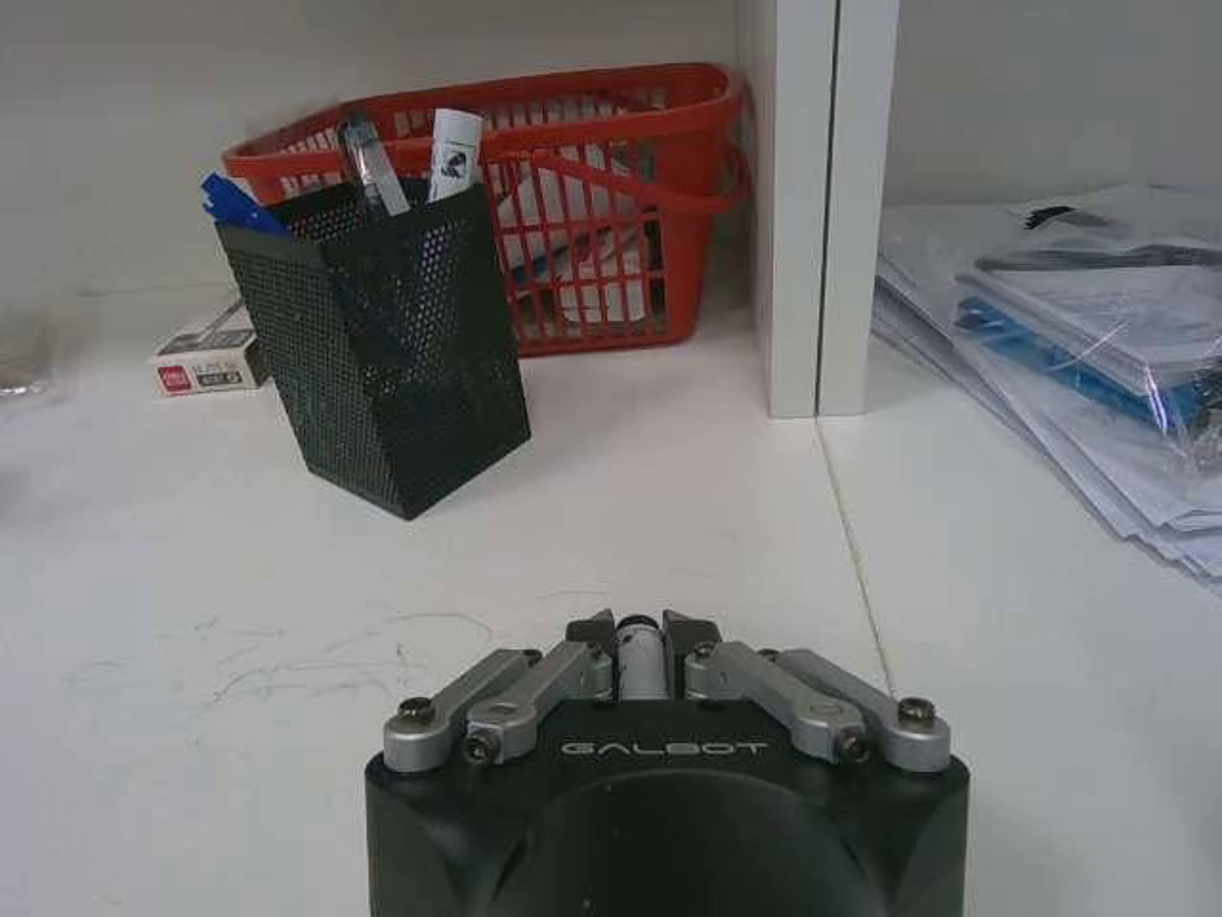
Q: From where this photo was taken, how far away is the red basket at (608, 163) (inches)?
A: Around 12.8 inches.
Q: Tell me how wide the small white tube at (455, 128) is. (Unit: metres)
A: Just about 0.016 metres.
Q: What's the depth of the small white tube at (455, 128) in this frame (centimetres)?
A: Close to 25.8 centimetres.
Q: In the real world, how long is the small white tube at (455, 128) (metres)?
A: Somewhere around 0.027 metres.
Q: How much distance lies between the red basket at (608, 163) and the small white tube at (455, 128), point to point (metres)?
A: Looks like 0.087 metres.
